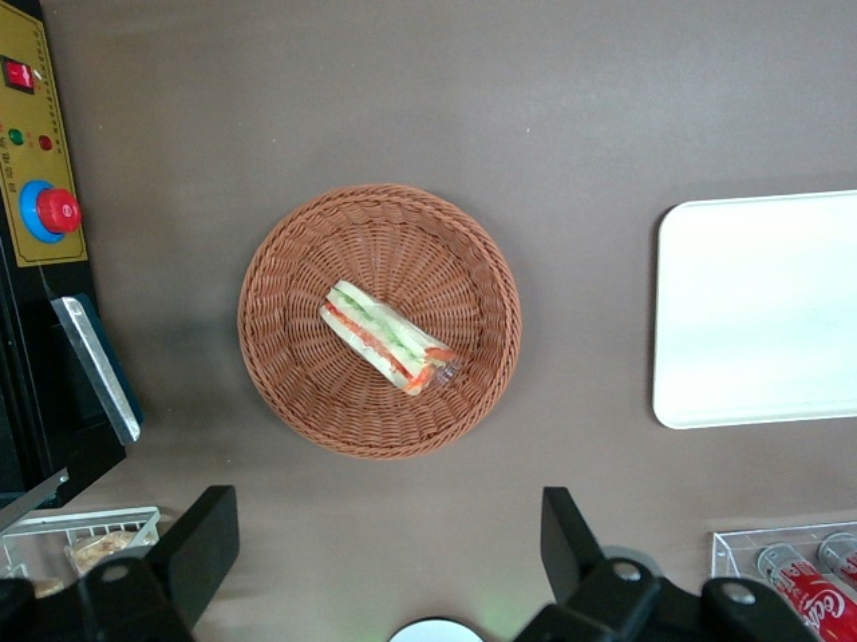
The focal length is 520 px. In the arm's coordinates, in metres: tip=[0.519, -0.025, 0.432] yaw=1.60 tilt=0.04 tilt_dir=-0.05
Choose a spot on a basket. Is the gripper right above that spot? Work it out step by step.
Basket: at (406, 246)
Spot straight below the gripper: (419, 297)
Error right in the picture ≈ -0.014 m
Error up in the picture ≈ 0.055 m
Picture right, in the arm's axes = (cos(yaw), sin(yaw)) = (cos(1.60), sin(1.60)) = (-0.029, 1.000)
Picture up, in the arm's axes = (-sin(yaw), cos(yaw)) = (-1.000, -0.029)
Move = error right × picture right + error up × picture up = -0.014 × (-0.029, 1.000) + 0.055 × (-1.000, -0.029) = (-0.055, -0.016) m
Target = tip + move = (0.519, -0.025) + (-0.055, -0.016) = (0.464, -0.041) m
Distance to move = √((-0.055)² + (-0.016)²) = 0.057 m
Lined up (within 0.02 m)? 0.057 ≥ 0.02, so no
